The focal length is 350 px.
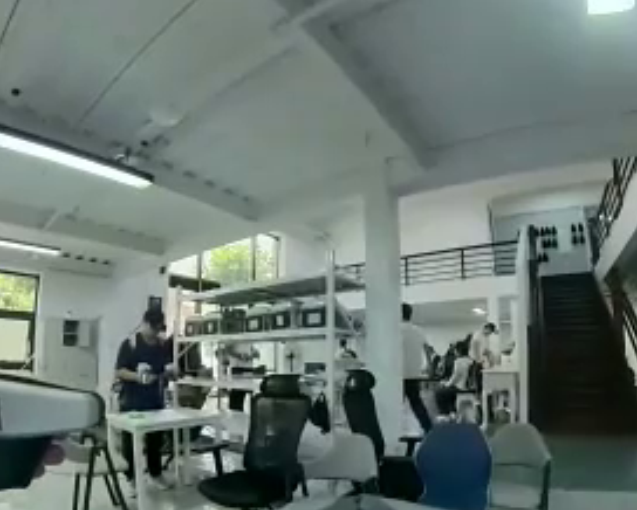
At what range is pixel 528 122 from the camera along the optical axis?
2.27 metres

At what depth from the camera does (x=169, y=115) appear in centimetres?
198.6

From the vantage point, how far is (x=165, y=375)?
3.00 meters

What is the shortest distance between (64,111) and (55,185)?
1.27 m

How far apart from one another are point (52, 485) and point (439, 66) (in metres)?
4.50

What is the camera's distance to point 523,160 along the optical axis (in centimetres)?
232.1

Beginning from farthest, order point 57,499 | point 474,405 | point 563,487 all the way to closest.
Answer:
point 474,405, point 57,499, point 563,487

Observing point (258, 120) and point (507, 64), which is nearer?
point (507, 64)

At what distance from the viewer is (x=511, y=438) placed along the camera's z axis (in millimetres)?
1740

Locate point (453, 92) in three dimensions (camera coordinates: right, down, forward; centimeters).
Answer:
(81.8, -105.7, 211.8)

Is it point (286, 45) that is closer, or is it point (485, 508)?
point (485, 508)

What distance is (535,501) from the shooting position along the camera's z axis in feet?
4.43

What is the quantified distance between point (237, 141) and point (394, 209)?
1364mm

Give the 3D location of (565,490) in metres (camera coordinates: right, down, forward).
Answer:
(1.593, 1.465, 1.619)

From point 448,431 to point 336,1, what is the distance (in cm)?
214.1

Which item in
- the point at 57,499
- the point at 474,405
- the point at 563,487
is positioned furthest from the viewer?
the point at 474,405

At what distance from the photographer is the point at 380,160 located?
2976mm

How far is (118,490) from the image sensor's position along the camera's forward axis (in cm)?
197.8

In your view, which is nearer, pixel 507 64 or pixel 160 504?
pixel 507 64

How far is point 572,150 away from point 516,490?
2269 millimetres

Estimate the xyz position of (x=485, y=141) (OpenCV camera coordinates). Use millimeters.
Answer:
(1229, -895, 2505)

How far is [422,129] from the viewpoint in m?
2.52

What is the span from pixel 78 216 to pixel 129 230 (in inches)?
26.73
